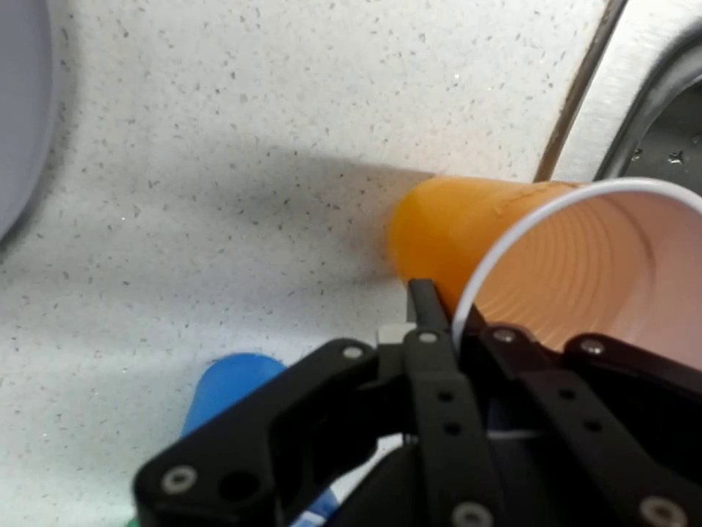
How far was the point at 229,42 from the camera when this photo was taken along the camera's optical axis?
0.732 ft

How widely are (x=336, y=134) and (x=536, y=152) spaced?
10.0 centimetres

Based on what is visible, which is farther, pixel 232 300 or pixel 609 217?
pixel 232 300

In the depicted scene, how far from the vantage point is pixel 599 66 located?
0.823ft

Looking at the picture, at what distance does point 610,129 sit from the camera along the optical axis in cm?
26.6

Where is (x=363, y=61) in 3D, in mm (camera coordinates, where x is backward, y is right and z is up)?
(-235, 5, 88)

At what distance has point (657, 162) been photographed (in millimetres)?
276

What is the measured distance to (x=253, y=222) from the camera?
10.24 inches

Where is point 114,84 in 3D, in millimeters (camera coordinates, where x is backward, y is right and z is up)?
(-224, -100, 76)

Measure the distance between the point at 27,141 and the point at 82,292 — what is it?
0.252ft

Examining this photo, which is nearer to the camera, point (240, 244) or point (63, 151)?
point (63, 151)

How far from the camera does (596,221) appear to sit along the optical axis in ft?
0.613

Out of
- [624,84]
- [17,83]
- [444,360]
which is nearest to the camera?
[444,360]

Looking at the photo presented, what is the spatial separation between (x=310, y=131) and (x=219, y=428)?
0.568ft

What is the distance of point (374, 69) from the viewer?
23.6cm

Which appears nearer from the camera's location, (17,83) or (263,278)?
(17,83)

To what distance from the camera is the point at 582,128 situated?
264mm

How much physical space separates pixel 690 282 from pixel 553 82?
0.124m

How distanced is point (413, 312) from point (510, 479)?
0.070 metres

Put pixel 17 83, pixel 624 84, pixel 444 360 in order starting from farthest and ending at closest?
pixel 624 84
pixel 17 83
pixel 444 360

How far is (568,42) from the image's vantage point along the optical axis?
0.245 metres

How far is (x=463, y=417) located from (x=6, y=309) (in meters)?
0.253

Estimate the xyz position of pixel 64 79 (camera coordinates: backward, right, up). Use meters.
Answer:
(-0.219, -0.118, 0.076)
